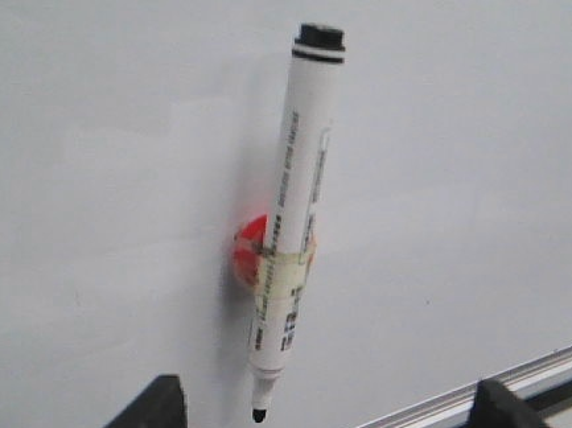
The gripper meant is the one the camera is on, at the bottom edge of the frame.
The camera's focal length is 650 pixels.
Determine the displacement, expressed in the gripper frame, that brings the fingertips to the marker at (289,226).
The fingertips need to go 0.4 in to the left, 0.2 in up and 3.6 in forward.
